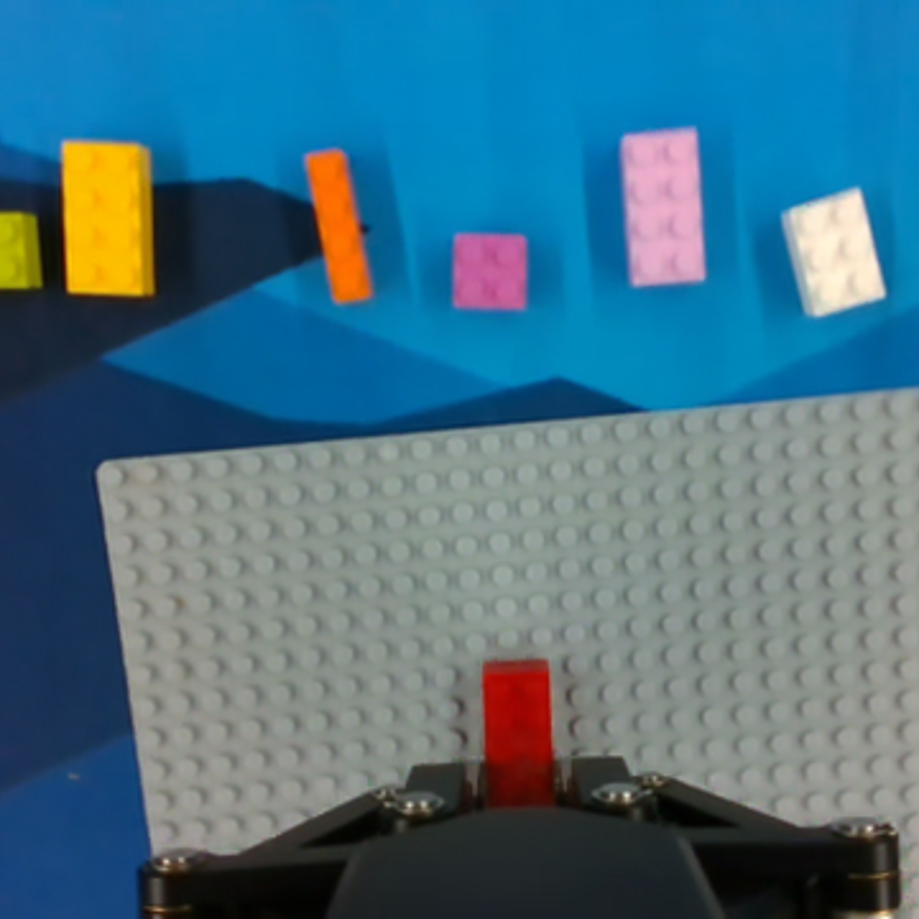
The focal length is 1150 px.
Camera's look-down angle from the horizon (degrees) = 82
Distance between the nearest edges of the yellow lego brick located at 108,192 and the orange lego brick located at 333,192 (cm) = 3.4
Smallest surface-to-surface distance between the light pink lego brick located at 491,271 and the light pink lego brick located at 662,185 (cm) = 2.2
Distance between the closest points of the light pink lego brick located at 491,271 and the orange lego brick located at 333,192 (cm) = 1.8
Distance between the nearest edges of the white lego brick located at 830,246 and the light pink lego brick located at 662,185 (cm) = 1.9
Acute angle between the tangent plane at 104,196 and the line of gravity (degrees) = 88
